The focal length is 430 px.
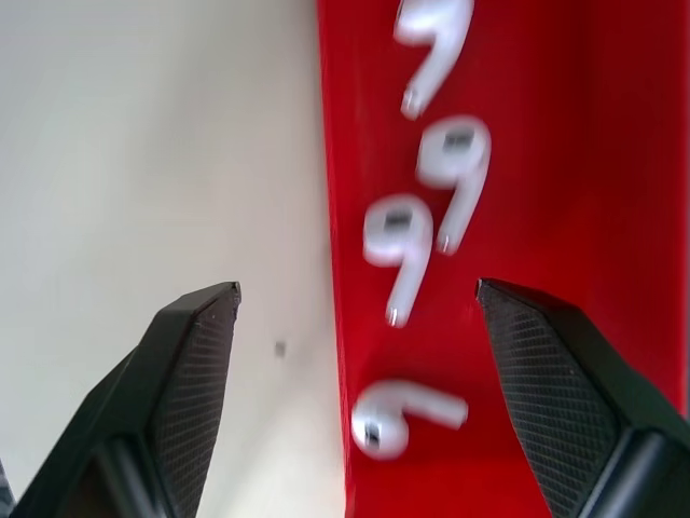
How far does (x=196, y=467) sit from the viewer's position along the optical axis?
0.072 metres

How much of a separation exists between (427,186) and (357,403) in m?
0.065

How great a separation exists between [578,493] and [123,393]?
69 mm

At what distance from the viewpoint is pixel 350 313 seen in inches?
4.88

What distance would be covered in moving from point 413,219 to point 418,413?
56 millimetres

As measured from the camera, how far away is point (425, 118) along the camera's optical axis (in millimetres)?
120

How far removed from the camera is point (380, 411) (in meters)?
0.114

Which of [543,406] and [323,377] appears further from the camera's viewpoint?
[323,377]

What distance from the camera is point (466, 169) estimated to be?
0.362 ft

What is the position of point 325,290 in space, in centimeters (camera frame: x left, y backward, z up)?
(0.4, -12.8, -1.0)

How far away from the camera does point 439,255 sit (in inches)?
4.80

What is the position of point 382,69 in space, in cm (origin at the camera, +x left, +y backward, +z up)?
(-1.2, -11.9, 5.3)

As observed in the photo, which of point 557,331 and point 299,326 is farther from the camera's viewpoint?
point 299,326

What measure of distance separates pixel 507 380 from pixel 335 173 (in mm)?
70

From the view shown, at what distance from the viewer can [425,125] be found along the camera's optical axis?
120 mm

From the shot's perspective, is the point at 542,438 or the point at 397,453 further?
the point at 397,453

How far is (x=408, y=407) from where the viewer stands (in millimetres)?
121

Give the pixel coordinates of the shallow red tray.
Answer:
[625, 161]
